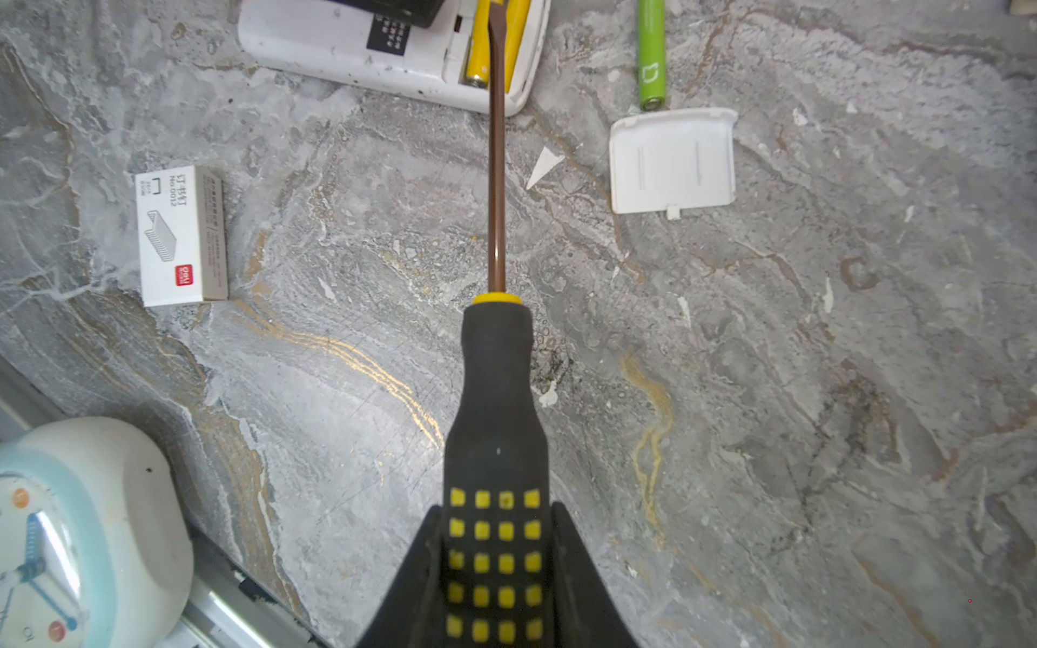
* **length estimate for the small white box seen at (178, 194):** 5.7 cm
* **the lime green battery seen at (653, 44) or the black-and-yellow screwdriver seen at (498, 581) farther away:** the lime green battery
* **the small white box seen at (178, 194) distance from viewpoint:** 16.1 cm
